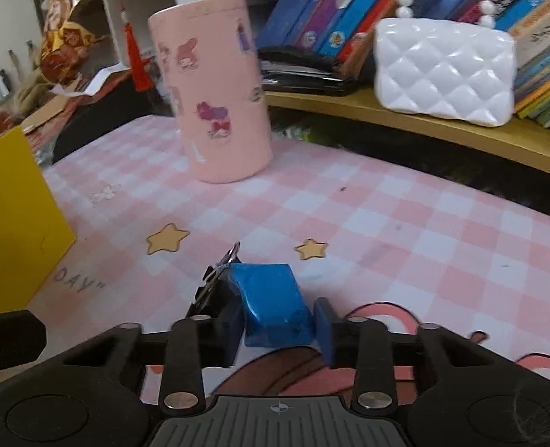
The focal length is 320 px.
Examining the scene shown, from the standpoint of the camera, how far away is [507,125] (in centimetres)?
22.6

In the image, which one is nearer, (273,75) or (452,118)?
(452,118)

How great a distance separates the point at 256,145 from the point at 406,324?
196 mm

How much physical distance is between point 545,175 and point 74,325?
1.259ft

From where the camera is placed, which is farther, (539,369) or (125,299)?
(125,299)

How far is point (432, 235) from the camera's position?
0.201 metres

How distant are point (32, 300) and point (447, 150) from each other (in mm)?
380

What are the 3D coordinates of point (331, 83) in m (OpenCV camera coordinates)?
(0.061, -0.150, 0.329)

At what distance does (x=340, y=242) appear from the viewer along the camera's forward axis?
21.1 centimetres

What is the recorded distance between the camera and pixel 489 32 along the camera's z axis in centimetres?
18.6

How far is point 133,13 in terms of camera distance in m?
0.614

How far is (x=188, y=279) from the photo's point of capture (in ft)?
0.675

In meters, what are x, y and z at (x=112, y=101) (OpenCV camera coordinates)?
(-0.298, -0.224, 0.523)

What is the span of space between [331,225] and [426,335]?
148mm

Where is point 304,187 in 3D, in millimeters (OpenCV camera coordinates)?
(24, -29, 268)

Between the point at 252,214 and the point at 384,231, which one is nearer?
the point at 384,231

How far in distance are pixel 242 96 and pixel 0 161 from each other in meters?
0.201

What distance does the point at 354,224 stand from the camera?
0.223m

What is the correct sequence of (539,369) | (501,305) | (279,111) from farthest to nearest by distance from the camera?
(279,111) > (501,305) > (539,369)

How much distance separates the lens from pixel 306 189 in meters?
0.264

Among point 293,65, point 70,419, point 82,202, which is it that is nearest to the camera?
point 70,419

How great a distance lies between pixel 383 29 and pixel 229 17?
0.416ft

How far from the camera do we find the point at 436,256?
0.187 meters
